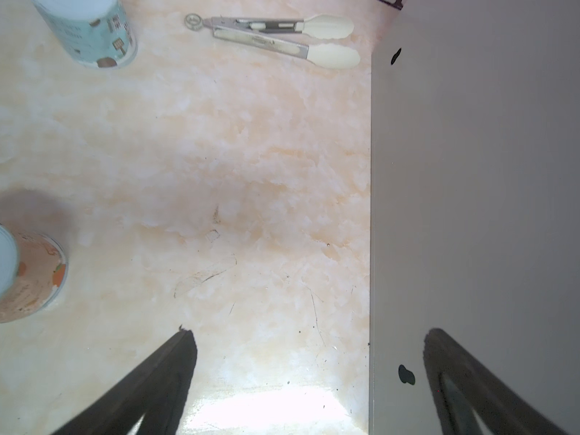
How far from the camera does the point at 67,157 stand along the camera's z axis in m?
0.267

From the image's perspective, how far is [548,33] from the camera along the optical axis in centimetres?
15.0

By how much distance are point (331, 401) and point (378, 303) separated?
114 mm

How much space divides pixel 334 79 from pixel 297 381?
15.63 inches

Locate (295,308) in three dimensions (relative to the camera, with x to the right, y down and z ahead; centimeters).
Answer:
(0.8, 9.9, 28.9)

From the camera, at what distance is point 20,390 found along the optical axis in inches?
8.77

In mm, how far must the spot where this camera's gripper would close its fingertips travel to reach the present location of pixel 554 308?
153

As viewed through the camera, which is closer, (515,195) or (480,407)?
(480,407)

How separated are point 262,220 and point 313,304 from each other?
11.3 centimetres

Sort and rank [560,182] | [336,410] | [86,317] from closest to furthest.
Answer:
[560,182], [86,317], [336,410]

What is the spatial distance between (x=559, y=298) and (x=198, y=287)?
0.945 feet

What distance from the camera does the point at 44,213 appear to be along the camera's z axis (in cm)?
25.2

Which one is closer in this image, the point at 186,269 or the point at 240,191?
the point at 186,269

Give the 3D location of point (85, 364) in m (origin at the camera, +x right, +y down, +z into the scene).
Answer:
(-0.180, 0.121, 0.236)

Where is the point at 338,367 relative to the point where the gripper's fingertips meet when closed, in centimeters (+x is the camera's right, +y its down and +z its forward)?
(5.1, 11.5, 19.0)

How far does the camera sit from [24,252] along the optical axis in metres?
0.200

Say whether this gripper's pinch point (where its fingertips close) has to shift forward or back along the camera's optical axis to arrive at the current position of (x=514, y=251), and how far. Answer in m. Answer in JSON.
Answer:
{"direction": "forward", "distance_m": 0.060}

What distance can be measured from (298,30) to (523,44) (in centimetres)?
30.7

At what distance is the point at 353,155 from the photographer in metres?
0.358

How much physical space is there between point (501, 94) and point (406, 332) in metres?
0.218

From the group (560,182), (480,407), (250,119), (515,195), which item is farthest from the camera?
(250,119)

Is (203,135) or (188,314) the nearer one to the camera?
(188,314)

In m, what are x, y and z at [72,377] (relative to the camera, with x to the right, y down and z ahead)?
(-0.187, 0.129, 0.232)

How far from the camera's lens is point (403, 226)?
272 mm

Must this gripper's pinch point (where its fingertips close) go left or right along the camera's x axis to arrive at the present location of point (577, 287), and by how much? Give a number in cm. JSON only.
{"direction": "right", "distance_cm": 15.2}

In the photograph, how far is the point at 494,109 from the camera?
0.599ft

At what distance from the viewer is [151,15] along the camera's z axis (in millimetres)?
326
